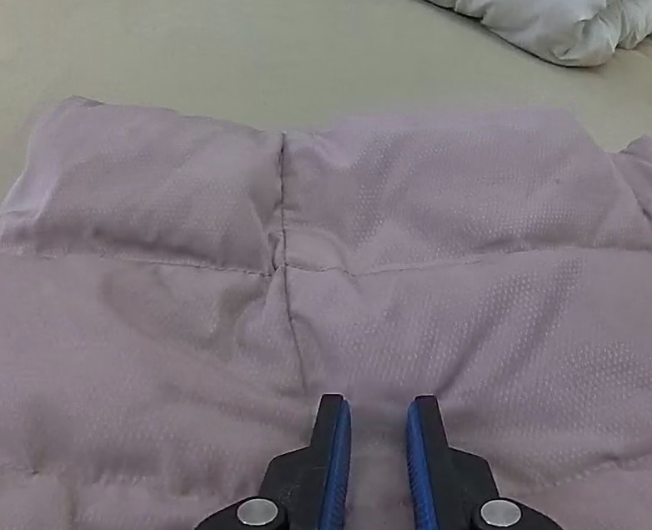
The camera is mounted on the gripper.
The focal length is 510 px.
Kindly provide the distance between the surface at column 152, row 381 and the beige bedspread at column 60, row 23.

14.8 in

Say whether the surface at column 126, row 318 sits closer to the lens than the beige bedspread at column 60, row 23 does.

Yes

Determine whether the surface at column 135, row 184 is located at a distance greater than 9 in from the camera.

No

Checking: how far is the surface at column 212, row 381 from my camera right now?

5.1 in

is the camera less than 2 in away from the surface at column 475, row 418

No

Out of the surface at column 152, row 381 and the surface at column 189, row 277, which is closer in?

The surface at column 152, row 381

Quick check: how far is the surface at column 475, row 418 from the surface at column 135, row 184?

5.1 in

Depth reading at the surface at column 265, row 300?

6.0 in

